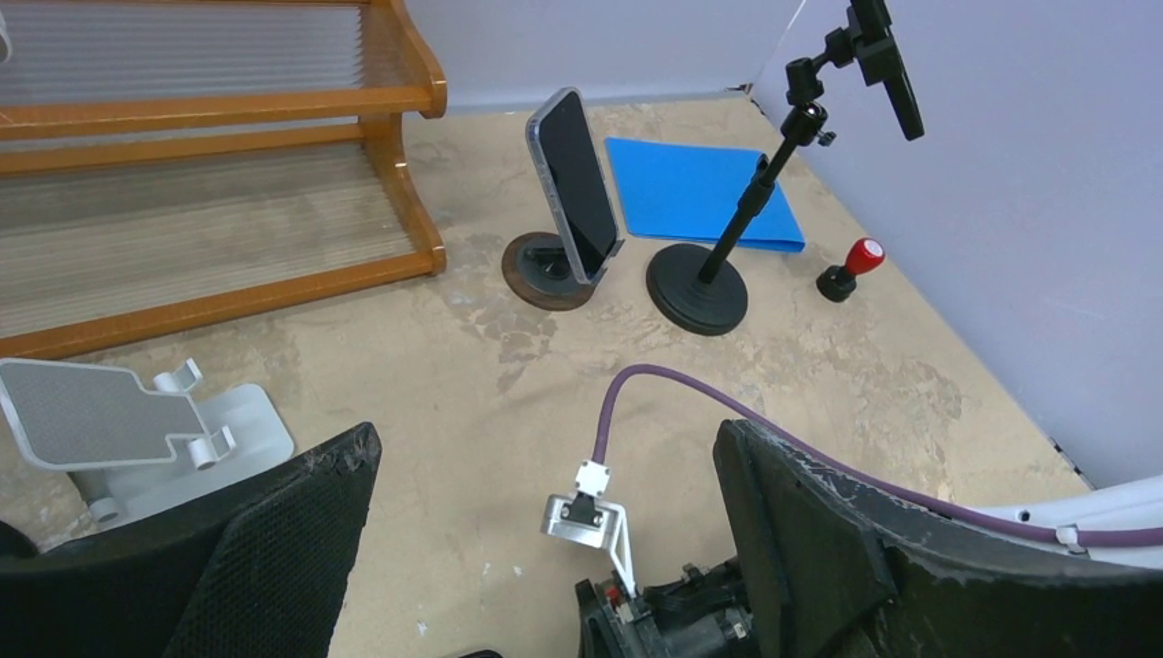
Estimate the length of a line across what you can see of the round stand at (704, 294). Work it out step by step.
Physical size ≈ 11.0 cm
Edge pixels: (651, 260), (742, 319)
Apparent size = sqrt((742 - 651)^2 + (319 - 260)^2) = 108 px
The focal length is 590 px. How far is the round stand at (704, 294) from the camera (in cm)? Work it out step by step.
Depth = focal length * physical size / apparent size = 590 * 11.0 / 108 = 60.1 cm
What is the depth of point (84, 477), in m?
0.314
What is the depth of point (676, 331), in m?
0.582
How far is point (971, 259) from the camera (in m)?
0.740
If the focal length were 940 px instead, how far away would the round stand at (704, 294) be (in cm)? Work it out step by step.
Depth = focal length * physical size / apparent size = 940 * 11.0 / 108 = 95.7 cm
